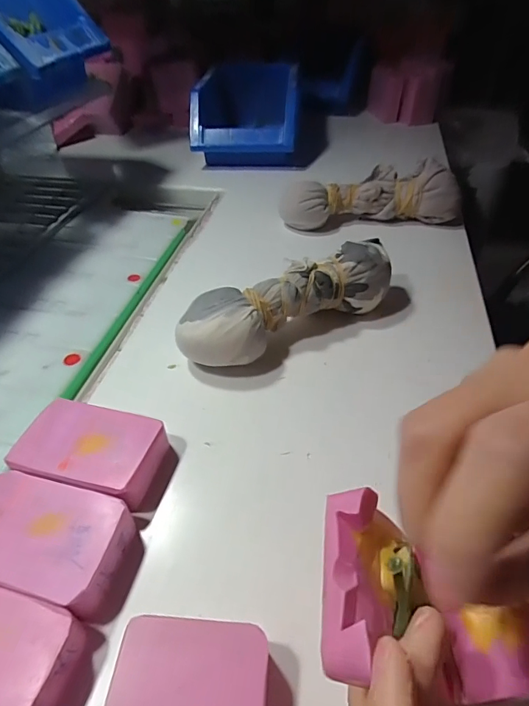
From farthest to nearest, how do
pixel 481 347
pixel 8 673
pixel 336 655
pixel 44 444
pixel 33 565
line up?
1. pixel 481 347
2. pixel 44 444
3. pixel 33 565
4. pixel 8 673
5. pixel 336 655

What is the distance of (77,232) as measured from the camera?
40.8cm

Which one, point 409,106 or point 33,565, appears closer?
point 33,565

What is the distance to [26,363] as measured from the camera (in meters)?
0.279

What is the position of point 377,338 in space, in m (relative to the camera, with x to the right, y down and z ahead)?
(0.081, -0.011, 0.304)

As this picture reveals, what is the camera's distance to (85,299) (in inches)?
13.03

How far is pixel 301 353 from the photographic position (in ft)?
0.960

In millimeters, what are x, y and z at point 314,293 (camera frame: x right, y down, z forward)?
(33, -40, 284)

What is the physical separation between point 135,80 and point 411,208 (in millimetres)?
523

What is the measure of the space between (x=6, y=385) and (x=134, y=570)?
14.8 centimetres

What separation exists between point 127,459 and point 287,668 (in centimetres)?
11.5

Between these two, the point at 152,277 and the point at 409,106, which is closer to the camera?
the point at 152,277

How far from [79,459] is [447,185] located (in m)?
0.373

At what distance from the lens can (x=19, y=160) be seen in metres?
0.548

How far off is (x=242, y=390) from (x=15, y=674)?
0.168 m

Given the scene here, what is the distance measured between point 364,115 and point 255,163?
245 millimetres

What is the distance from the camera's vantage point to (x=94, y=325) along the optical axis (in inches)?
12.15

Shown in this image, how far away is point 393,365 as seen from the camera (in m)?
0.285

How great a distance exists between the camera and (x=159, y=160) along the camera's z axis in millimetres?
561

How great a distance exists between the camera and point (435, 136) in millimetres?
615

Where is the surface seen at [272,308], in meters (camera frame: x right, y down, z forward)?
(0.005, -0.029, 0.276)

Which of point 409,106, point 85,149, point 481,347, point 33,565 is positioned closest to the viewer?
point 33,565

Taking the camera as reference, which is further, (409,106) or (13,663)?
(409,106)
